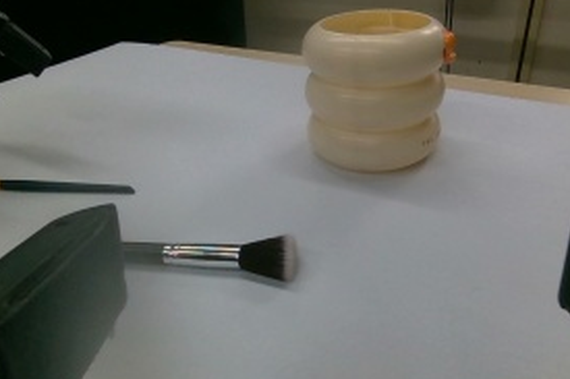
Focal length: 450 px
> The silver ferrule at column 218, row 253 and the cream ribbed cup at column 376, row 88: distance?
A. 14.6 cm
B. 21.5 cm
A
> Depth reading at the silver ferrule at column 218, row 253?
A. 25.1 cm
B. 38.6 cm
A
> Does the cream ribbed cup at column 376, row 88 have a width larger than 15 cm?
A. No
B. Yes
A
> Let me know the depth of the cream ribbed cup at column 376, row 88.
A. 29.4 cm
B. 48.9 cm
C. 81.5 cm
A
